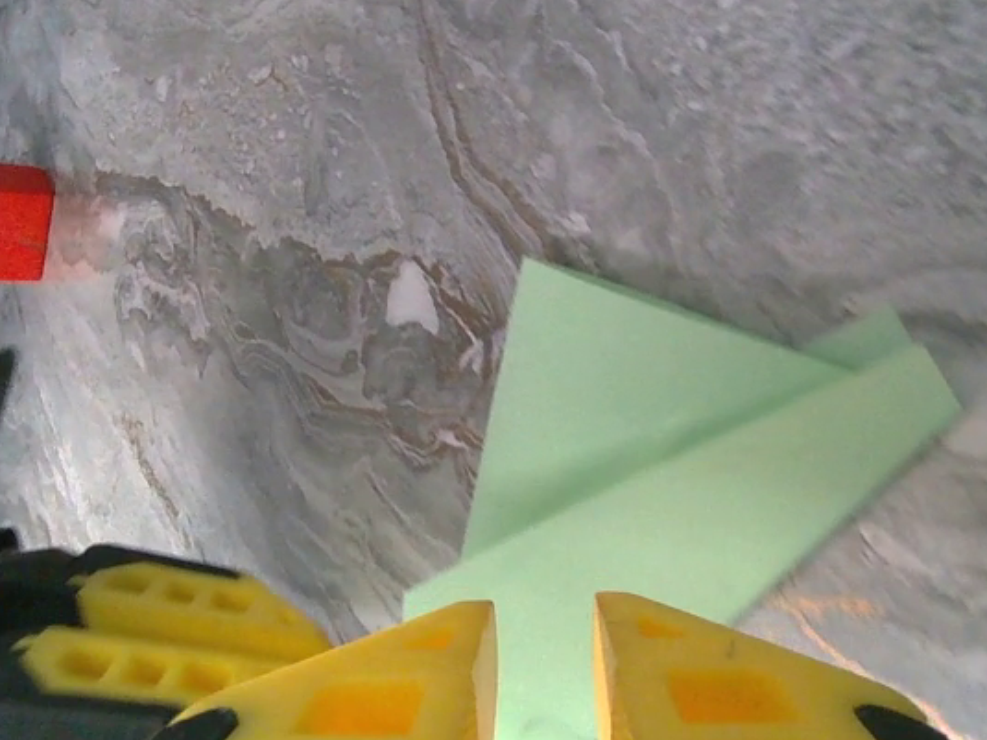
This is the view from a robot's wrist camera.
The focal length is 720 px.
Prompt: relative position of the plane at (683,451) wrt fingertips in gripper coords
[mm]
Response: 25mm right; 2mm up; 39mm forward.

